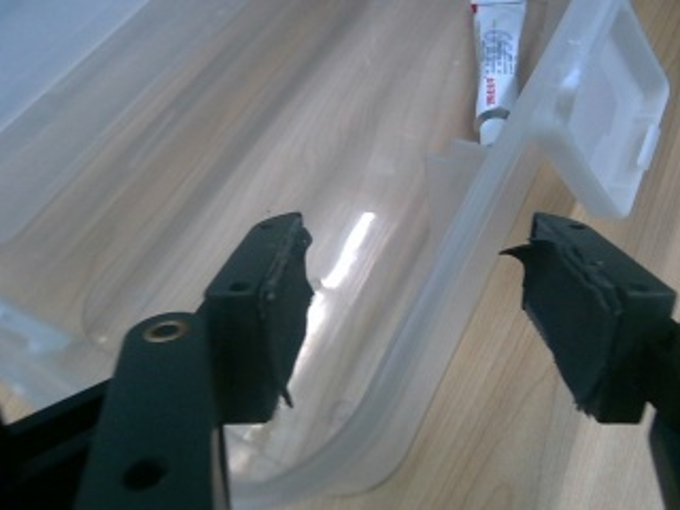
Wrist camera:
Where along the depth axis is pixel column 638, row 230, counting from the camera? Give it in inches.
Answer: 7.7 inches
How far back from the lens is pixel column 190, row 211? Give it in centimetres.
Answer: 25.5 centimetres
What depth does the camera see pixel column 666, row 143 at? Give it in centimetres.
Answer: 21.5 centimetres
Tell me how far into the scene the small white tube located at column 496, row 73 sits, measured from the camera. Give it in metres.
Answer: 0.231 metres
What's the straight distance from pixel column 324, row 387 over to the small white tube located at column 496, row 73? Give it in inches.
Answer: 7.0 inches
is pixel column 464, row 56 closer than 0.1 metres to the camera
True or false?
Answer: false
